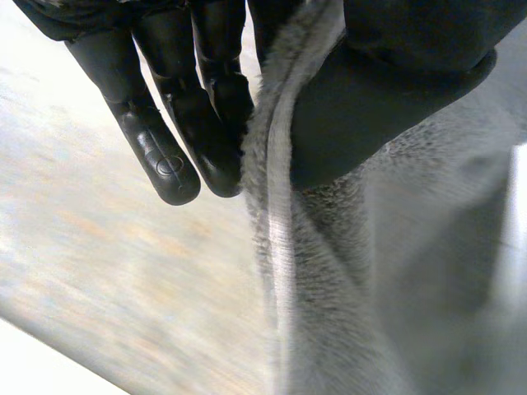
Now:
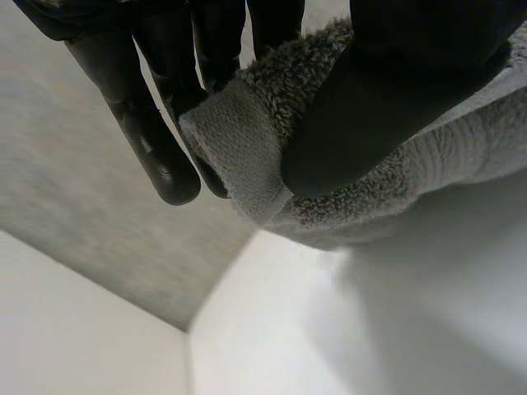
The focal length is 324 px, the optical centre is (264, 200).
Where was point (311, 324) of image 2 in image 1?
out of view
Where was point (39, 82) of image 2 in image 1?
[152, 243]
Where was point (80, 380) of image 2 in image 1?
out of view
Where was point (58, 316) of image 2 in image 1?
out of view
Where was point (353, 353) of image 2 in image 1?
out of view
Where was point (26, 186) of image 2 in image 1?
[147, 344]
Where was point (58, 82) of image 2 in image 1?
[167, 240]
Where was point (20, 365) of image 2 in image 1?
out of view
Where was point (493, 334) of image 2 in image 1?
out of view
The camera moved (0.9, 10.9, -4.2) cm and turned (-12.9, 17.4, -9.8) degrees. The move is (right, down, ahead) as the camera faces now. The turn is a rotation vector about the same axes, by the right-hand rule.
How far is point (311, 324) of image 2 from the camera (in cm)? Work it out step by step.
Same point in image 1: out of view, so can't triangulate
Depth by eye ≈ 35.8 cm
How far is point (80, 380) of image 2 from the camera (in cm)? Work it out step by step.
Same point in image 1: out of view, so can't triangulate
Depth by eye ≈ 40.2 cm
